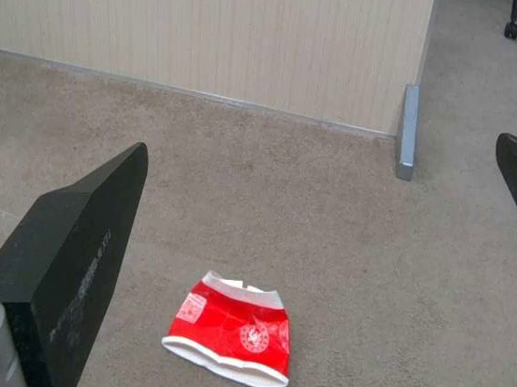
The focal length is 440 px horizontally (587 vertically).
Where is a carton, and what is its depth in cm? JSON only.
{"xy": [232, 331], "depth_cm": 58.5}
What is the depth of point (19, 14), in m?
1.015
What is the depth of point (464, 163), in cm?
102.7
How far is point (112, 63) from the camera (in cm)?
104.9
